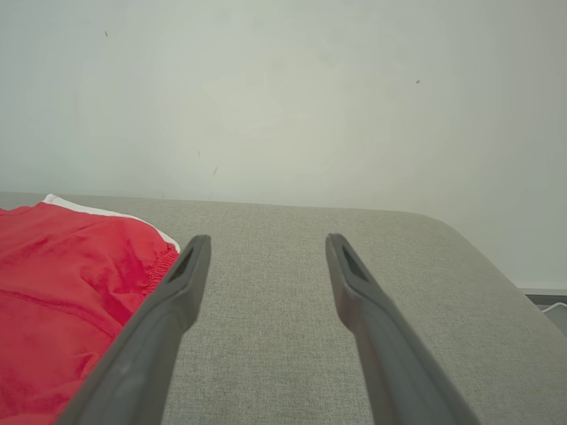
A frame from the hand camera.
<question>Not the pixel distance, the real one: how far is the spot at pixel <488, 131> from the spot at pixel <408, 206> in centimeters? No need to be exact.</question>
<answer>About 22 cm</answer>
<question>Determine whether the spot at pixel <564, 272> or the spot at pixel <312, 373> is closer to the camera.</question>
<answer>The spot at pixel <312, 373></answer>
<question>i need the depth for the spot at pixel <408, 206>
I need it in centimeters. No need to be exact.</question>
<answer>About 66 cm</answer>
